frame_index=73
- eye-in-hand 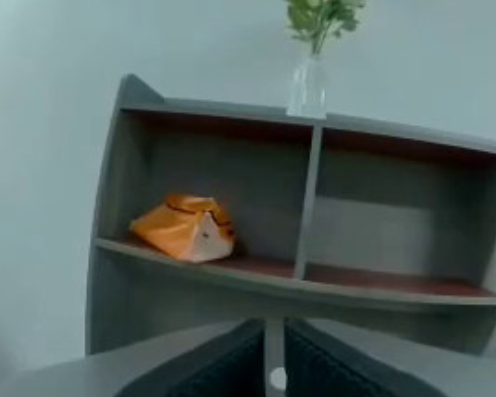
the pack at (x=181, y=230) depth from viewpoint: 401 millimeters
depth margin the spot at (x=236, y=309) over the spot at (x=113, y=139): 85 millimeters
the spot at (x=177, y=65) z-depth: 543 millimeters
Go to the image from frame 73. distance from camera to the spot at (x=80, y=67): 600 millimeters
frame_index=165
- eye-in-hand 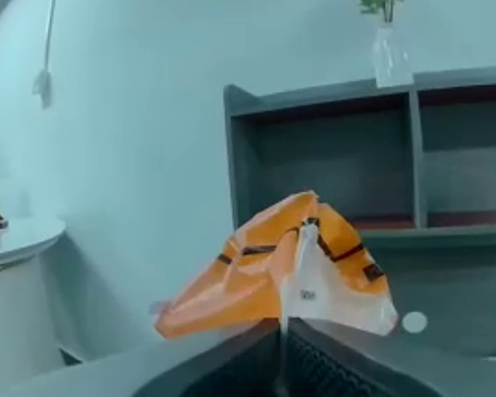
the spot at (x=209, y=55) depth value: 651 millimeters
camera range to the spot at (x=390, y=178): 482 millimeters
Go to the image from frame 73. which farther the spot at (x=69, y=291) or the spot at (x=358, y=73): the spot at (x=69, y=291)
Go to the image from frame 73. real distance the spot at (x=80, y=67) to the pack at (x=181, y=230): 522 millimeters
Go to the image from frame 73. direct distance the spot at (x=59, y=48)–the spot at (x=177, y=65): 384 millimeters
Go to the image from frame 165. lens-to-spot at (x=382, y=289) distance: 141 millimeters
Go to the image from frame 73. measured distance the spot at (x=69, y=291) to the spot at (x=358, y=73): 770 millimeters
